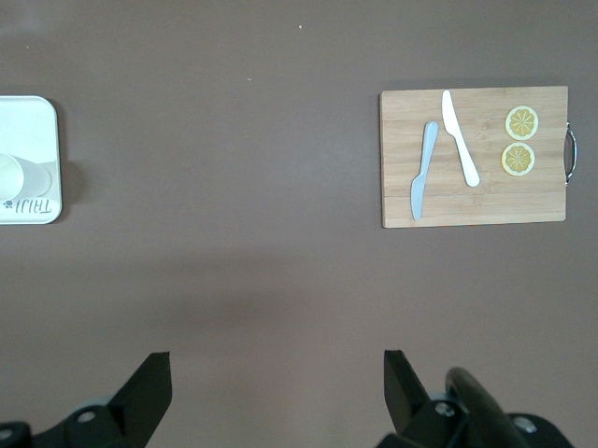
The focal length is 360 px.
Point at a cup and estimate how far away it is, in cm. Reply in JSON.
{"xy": [23, 177], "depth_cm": 55.3}
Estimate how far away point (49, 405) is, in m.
0.659
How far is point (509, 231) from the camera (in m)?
0.659
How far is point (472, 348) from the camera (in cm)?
67.3
